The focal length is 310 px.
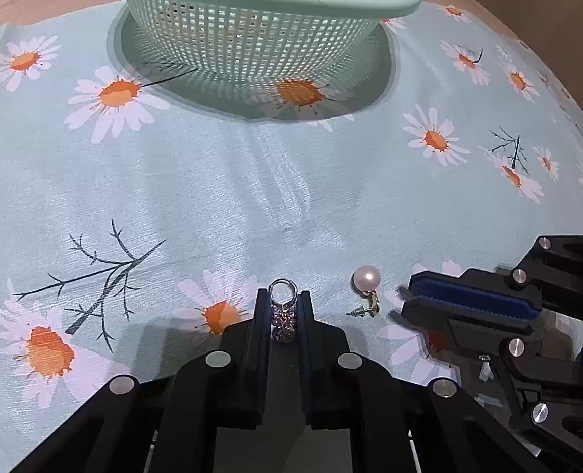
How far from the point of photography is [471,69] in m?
0.24

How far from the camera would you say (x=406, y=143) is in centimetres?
17.8

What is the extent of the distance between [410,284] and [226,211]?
0.277 feet

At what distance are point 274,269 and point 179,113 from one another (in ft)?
0.30

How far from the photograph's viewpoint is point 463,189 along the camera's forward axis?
175mm

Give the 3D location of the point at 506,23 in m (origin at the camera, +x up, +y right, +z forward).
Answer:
(0.741, 0.776, 0.708)

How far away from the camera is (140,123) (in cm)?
13.5

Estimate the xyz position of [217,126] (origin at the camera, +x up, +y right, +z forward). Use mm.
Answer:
(55, -37, 147)

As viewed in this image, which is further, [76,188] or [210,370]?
[76,188]

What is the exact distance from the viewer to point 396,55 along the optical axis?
21.0 centimetres

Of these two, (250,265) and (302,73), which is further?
(302,73)

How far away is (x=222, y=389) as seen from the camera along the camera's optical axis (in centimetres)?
7.3

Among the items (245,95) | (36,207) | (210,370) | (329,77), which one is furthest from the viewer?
(329,77)

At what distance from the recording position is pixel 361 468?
0.163 ft

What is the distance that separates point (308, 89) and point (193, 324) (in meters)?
0.15

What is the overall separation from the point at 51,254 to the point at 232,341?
0.282 ft

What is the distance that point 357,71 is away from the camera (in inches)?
7.49

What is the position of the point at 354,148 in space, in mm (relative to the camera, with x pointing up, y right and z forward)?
(49, 35, 165)

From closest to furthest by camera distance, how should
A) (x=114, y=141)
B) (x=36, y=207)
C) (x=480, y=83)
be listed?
(x=36, y=207), (x=114, y=141), (x=480, y=83)

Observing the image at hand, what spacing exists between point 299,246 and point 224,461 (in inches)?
3.74

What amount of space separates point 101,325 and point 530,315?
16.4 centimetres

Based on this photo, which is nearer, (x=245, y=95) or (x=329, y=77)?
(x=245, y=95)

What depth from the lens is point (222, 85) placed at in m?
0.16
